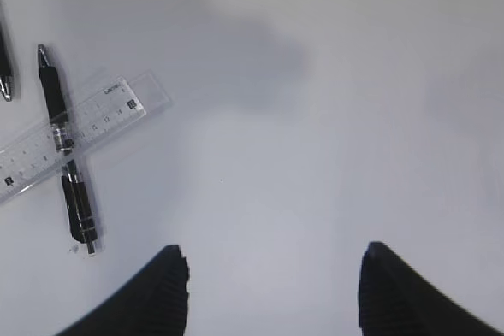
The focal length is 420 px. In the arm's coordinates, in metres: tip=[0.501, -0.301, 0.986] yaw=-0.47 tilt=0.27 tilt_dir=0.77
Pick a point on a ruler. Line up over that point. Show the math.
Ruler: pixel (29, 160)
Spot straight below the gripper: (242, 156)
Offset right in the picture ≈ -0.144 m
Offset up in the picture ≈ 0.002 m
Picture right, in the arm's axes = (cos(yaw), sin(yaw)) = (cos(-0.47), sin(-0.47)) = (0.892, -0.453)
Picture up, in the arm's axes = (-sin(yaw), cos(yaw)) = (0.453, 0.892)
Move = offset right × picture right + offset up × picture up = -0.144 × (0.892, -0.453) + 0.002 × (0.453, 0.892) = (-0.128, 0.067) m
Goal = tip + move = (0.501, -0.301) + (-0.128, 0.067) = (0.373, -0.234) m
Distance to move = √((-0.128)² + 0.067²) = 0.144 m
Lined up already (within 0.02 m)? 0.144 ≥ 0.02, so no
